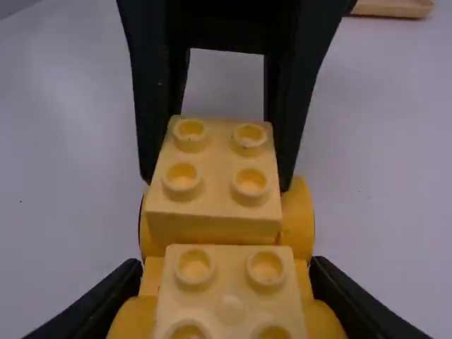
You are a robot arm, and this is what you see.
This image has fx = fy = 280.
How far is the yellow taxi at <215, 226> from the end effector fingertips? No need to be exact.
3 centimetres
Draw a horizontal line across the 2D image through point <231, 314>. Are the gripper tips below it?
no
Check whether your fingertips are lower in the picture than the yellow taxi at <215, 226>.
yes
